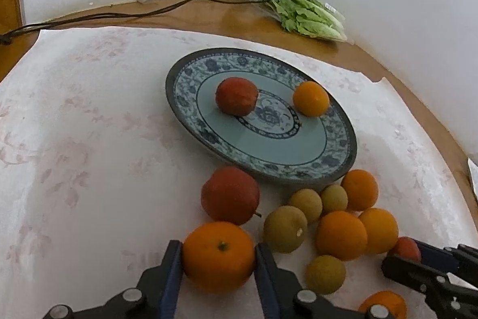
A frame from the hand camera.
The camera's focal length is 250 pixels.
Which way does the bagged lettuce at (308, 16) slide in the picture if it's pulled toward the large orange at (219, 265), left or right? left
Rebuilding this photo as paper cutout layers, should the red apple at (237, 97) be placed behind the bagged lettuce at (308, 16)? no
